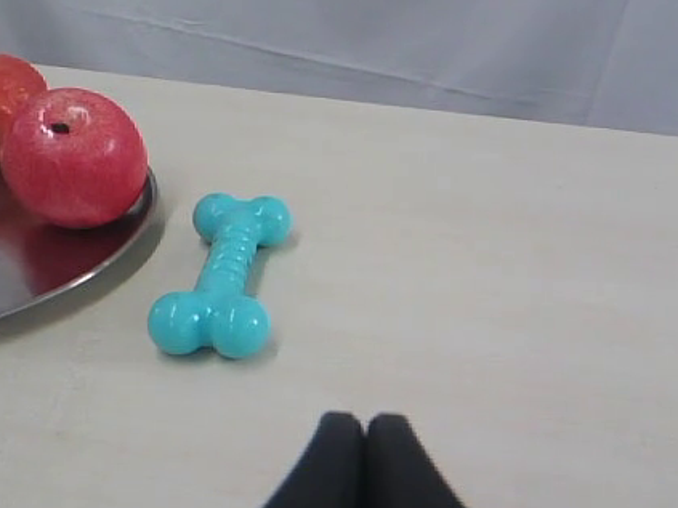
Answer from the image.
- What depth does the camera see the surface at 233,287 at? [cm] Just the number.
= 40.8
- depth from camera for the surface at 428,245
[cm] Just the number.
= 49.5
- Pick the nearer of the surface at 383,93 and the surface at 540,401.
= surface at 540,401
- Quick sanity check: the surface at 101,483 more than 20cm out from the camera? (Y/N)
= Y
